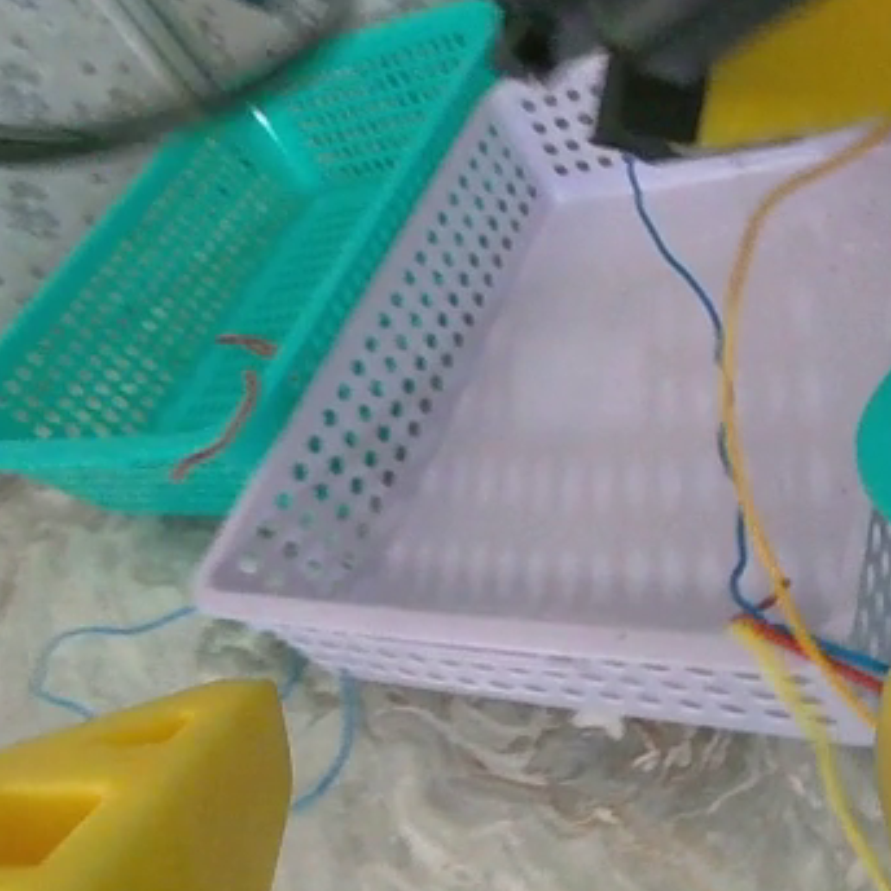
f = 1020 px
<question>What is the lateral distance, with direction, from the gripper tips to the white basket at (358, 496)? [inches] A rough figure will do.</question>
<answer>4 inches left</answer>
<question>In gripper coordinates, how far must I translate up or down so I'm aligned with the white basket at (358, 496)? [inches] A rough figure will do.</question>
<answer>7 inches down</answer>
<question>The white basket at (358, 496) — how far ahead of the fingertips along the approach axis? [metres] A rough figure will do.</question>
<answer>about 0.31 metres</answer>
